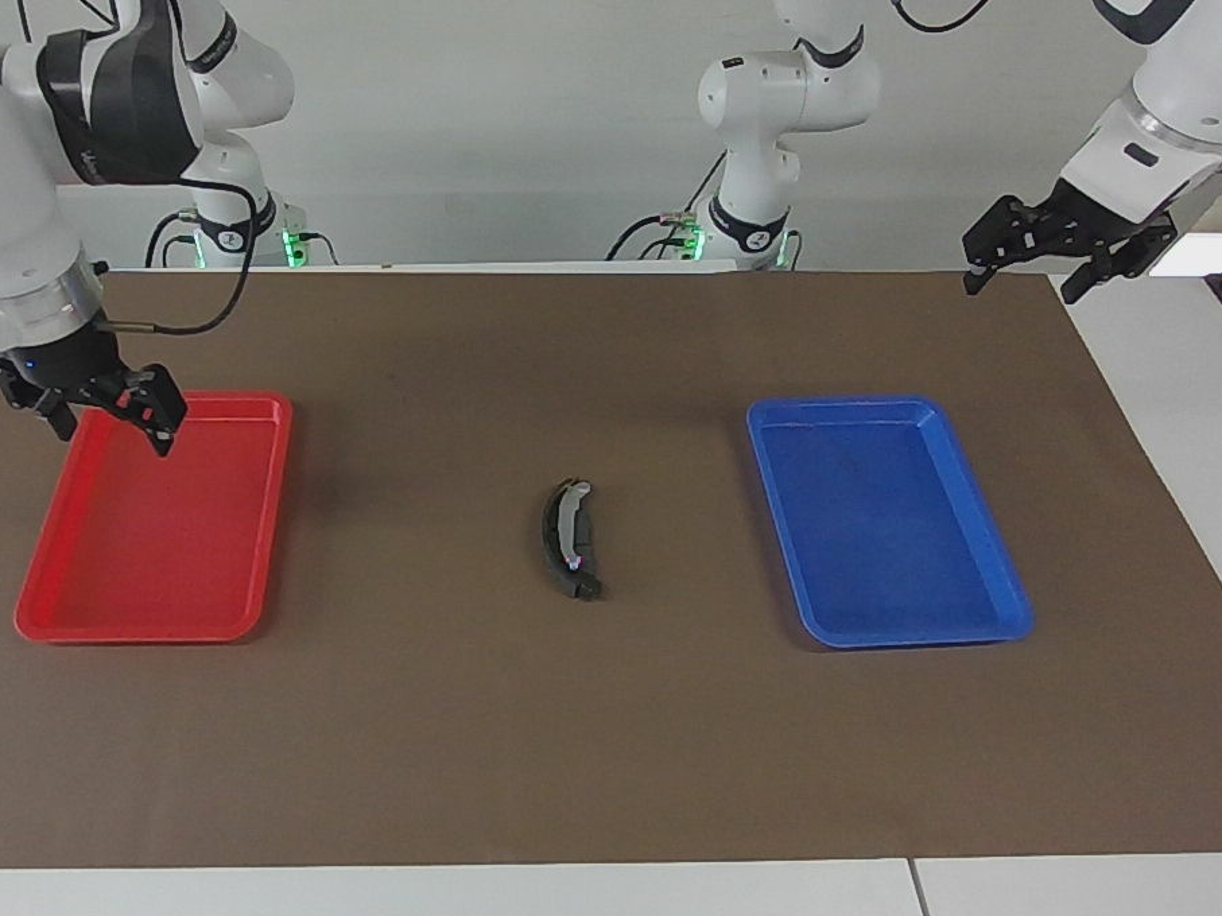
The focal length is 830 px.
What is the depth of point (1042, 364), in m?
1.167
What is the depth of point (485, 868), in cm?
78.0
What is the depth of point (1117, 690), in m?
0.896
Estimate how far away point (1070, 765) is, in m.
0.847
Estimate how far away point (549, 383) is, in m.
1.125
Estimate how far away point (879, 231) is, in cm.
203.9
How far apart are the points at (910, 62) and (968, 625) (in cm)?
126.9
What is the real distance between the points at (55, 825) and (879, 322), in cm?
118.9
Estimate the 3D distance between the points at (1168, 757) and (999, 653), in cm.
17.8
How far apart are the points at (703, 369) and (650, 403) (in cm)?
10.1
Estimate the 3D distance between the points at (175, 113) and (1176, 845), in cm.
110.9
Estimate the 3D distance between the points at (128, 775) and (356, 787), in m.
0.228
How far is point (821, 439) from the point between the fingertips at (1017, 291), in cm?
34.5
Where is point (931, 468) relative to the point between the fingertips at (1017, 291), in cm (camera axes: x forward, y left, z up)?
28.9, -7.2, -17.6
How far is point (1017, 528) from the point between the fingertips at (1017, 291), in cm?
38.0
